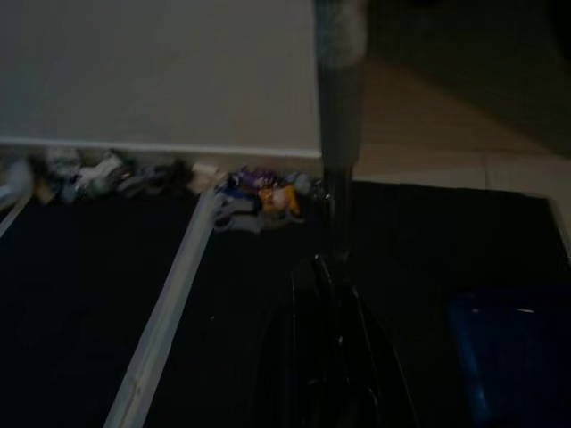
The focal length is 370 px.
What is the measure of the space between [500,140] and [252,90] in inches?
20.66

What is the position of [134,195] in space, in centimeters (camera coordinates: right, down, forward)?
(-29.6, -3.2, 69.8)

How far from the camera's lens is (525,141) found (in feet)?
2.441

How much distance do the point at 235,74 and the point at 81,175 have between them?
39.4 cm

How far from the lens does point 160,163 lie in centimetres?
71.0

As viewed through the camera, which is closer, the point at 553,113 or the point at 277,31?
the point at 277,31

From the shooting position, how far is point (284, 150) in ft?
2.148

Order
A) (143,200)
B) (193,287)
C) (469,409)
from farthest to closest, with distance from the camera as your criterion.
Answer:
(143,200), (193,287), (469,409)

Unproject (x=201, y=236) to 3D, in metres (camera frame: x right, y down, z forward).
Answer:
(-0.151, 0.042, 0.629)

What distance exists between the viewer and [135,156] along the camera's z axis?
71.1 cm

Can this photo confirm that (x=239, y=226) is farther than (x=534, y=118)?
No

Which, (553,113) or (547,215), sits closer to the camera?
(547,215)

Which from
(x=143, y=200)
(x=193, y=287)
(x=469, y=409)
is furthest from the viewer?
(x=143, y=200)

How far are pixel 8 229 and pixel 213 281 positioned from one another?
1.379 feet

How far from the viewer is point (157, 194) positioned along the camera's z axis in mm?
696

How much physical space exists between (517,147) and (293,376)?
0.826m

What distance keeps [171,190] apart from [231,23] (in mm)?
322

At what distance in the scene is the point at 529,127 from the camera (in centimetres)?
76.3

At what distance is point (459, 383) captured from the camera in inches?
18.16

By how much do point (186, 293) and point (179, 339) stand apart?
0.232 feet

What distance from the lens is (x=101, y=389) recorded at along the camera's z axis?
48.8 cm

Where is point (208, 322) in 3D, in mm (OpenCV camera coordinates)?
(-118, 162, 534)

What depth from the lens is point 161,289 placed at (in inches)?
22.58
